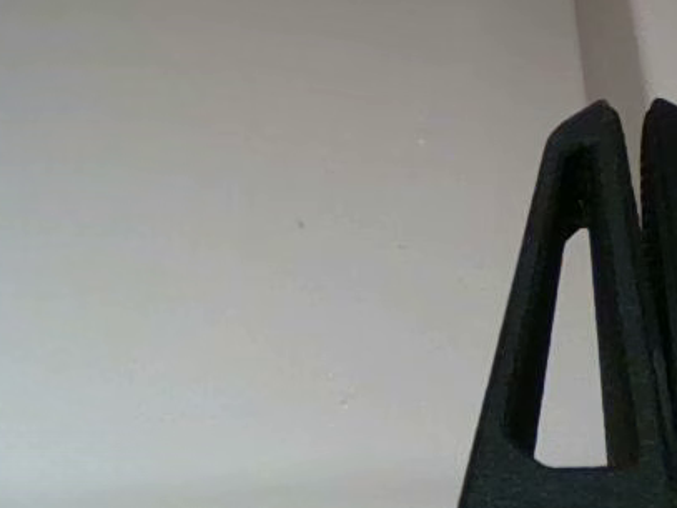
Give the depth of the counter at (135,72) relative to the camera. Report lengths in centimeters. Answer in JSON.
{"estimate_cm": 31.4}
Give the depth of the surface at (263,2) relative to the camera. Report lengths in centimeters. Answer in JSON.
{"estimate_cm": 33.2}
The surface at (215,332) and the surface at (416,45): which is further from the camera? Answer in JSON.
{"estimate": "surface at (416,45)"}
Can you tell how far the surface at (142,403) is from the camera (centimeters)? Answer in JSON.
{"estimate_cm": 23.2}
Check whether the distance from the camera to the surface at (501,39) exceeds 10 centimetres. Answer in JSON.
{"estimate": true}
What depth does the camera see the surface at (423,300) at (centimeters)? Answer in JSON.
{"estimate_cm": 24.0}
What depth would a depth sensor at the camera report for the surface at (32,205) (centimeters)? Answer in JSON.
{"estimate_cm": 28.0}
how far is it the surface at (142,403) to the counter at (135,72)
Report lengths in centimeters. Answer in JSON.
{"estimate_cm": 11.6}
